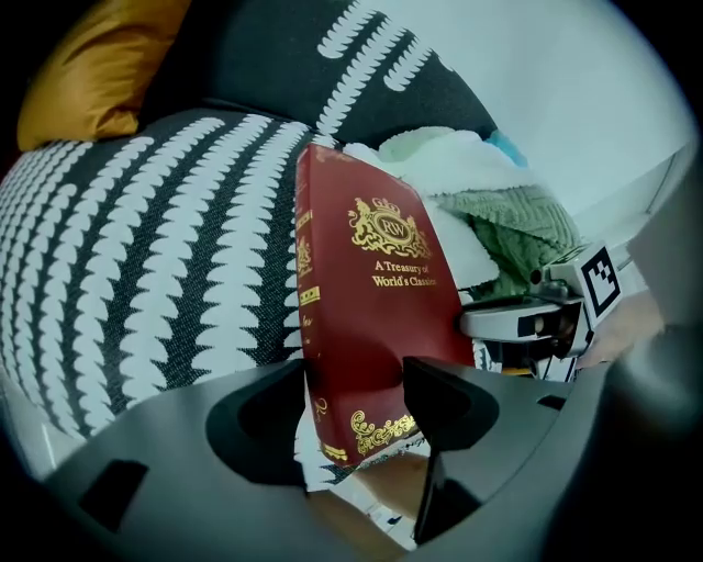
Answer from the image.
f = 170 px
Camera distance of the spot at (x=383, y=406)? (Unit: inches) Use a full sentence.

The spot at (x=383, y=406) sits 3.3 inches from the camera.

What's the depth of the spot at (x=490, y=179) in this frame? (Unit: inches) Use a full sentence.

The spot at (x=490, y=179) sits 7.2 inches from the camera.

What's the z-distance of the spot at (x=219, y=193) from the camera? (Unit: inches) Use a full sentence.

The photo places the spot at (x=219, y=193) at a depth of 5.2 inches.

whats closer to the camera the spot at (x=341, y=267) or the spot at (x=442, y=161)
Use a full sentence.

Of the spot at (x=341, y=267) and the spot at (x=442, y=161), the camera is closer to the spot at (x=341, y=267).

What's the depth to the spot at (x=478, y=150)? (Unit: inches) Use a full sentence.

In this image, the depth of the spot at (x=478, y=150) is roughly 8.3 inches.

